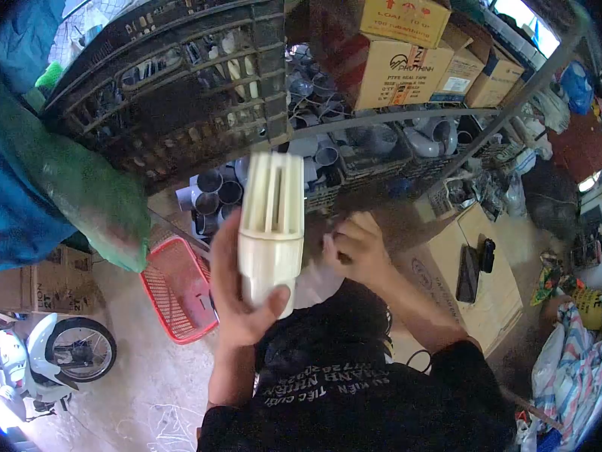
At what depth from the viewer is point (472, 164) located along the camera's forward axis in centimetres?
108.7

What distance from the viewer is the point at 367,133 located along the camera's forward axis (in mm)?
1117

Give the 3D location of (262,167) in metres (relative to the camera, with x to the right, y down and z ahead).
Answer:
(-0.034, -0.052, 0.200)

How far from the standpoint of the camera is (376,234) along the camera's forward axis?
0.308 metres

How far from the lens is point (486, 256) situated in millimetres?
566

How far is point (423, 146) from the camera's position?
0.966m

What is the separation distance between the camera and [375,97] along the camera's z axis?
17.07 inches

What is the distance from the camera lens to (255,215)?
20.3 cm

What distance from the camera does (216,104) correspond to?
0.283 meters

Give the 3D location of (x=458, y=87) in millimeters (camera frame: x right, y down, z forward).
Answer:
(435, -381, 440)

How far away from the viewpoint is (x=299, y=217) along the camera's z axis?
0.707ft

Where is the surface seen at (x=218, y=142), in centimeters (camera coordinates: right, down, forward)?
(-14.0, -14.3, 35.8)
